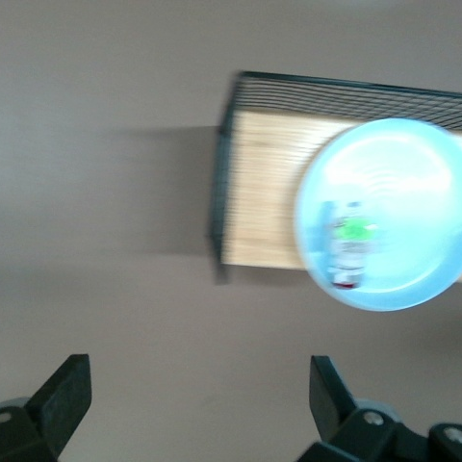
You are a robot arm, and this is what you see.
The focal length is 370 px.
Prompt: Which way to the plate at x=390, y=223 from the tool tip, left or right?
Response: Right

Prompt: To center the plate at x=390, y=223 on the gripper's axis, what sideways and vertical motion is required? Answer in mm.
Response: 178 millimeters right / 55 millimeters up

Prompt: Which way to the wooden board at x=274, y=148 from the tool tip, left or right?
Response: Right

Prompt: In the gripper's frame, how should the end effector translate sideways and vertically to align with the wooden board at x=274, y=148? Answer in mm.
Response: 59 millimeters right / 128 millimeters up

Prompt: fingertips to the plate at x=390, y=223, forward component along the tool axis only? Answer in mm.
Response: 216 millimeters

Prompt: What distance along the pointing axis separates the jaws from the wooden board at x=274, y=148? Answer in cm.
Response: 20.7 centimeters

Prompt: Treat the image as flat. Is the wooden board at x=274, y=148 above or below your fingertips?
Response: Above

